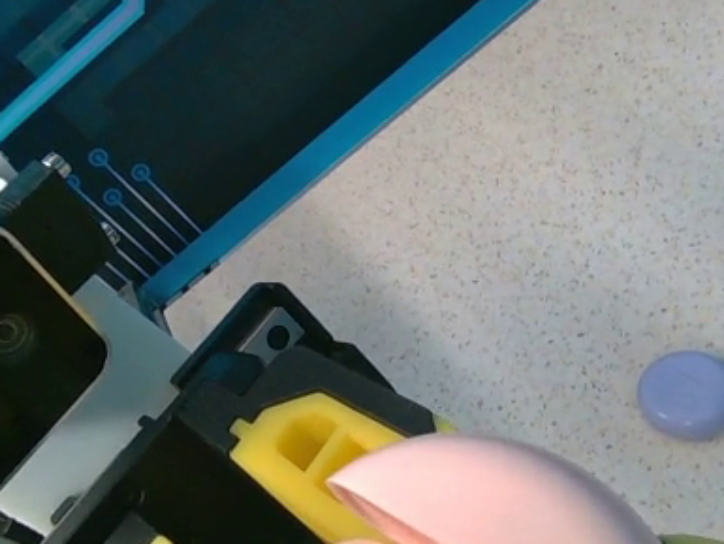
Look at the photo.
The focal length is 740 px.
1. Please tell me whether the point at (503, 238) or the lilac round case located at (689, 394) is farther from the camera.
My answer is the point at (503, 238).
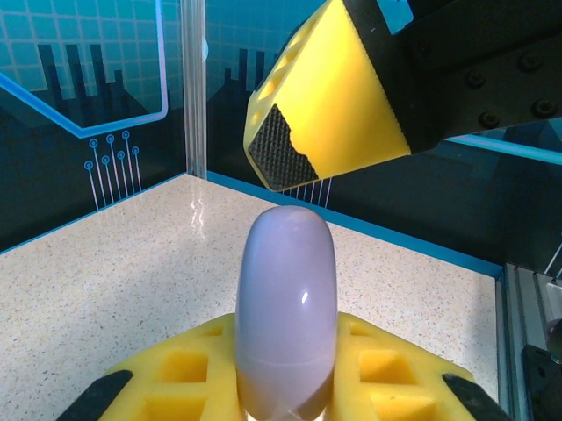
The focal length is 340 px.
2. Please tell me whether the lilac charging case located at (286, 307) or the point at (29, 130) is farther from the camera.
My answer is the point at (29, 130).
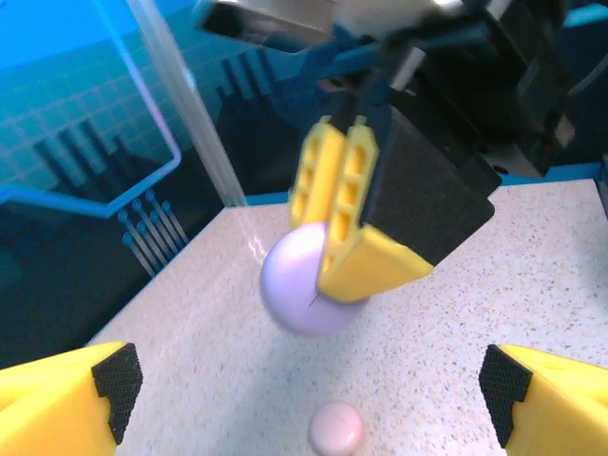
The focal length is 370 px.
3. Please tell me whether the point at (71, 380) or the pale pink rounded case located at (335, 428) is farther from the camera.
My answer is the pale pink rounded case located at (335, 428).
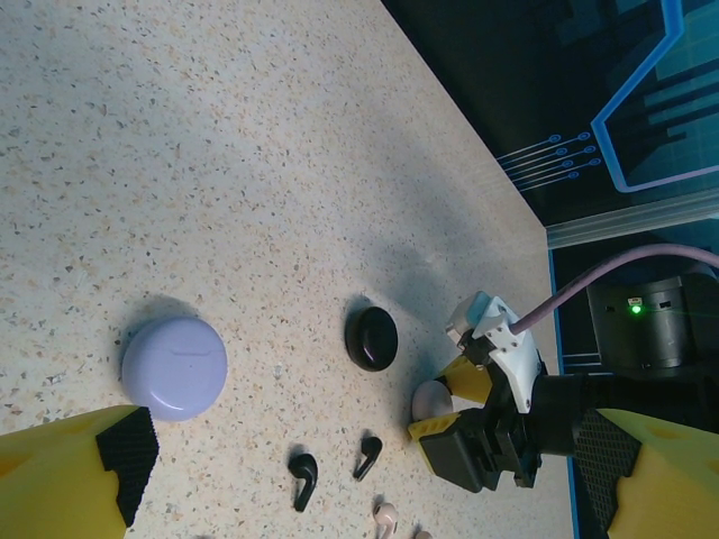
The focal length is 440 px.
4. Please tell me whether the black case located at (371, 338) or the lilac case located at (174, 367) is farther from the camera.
My answer is the black case.
